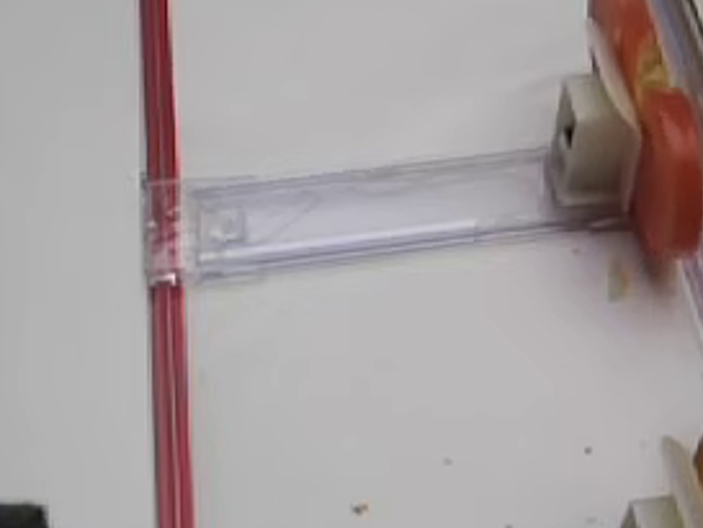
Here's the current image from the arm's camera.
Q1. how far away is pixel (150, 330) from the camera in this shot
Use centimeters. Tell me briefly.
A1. Close to 38.8 cm.

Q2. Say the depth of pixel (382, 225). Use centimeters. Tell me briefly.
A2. It's roughly 40.6 cm from the lens.

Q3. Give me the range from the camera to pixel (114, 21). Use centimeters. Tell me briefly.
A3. Close to 46.6 cm.

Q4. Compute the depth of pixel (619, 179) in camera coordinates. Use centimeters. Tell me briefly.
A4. Roughly 39.1 cm from the viewpoint.

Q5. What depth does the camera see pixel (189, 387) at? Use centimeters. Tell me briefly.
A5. Depth: 37.6 cm.

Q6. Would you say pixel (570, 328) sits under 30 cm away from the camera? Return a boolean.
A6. False

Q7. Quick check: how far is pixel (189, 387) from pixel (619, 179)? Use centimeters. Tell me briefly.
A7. Estimated: 14.7 cm.

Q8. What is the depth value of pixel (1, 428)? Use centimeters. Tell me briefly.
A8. 37.2 cm.

